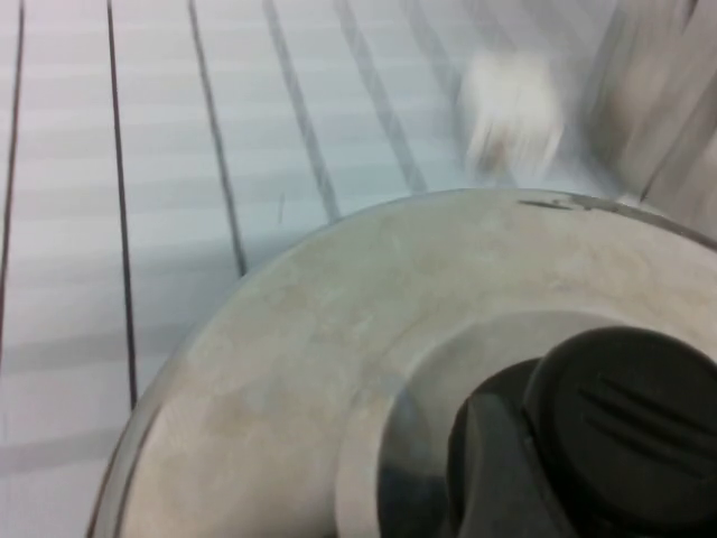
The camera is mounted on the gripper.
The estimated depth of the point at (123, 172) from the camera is 15.4in.
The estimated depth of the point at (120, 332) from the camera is 12.3in.
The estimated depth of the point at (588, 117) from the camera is 18.8in.
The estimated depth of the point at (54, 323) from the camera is 12.3in.
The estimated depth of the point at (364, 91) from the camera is 19.0in.
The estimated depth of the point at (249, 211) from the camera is 15.0in.
